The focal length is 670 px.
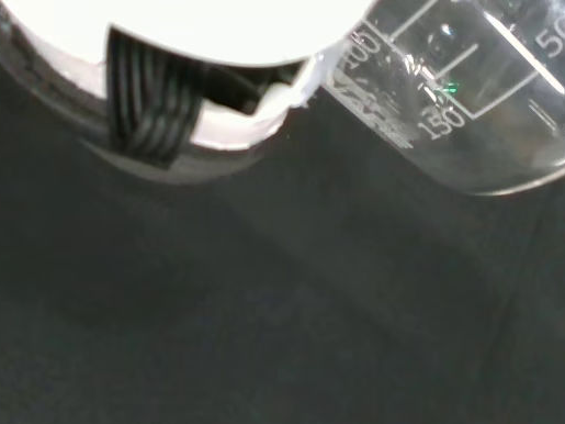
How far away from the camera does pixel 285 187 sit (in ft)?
0.922

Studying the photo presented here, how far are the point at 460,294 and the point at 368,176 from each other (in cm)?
8.1

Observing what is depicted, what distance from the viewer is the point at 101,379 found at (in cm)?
23.8

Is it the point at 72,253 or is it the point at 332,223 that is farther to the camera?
the point at 332,223

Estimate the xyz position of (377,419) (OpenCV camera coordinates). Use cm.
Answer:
(4.2, 9.2, 30.4)

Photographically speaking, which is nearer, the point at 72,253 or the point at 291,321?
the point at 72,253

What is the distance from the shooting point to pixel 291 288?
0.925 feet

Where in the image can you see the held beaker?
(483, 71)

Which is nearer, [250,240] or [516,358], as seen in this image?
[250,240]

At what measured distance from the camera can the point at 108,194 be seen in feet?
0.788

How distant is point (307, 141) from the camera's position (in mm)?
287

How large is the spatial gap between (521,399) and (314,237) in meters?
0.155

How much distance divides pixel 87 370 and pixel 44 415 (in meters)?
0.019

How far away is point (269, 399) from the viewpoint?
274 millimetres

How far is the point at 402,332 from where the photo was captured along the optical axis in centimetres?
31.4

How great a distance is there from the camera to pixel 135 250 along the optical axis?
246mm

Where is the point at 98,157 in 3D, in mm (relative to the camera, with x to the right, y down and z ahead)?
(-66, -19, 238)

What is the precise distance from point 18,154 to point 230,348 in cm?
10.9
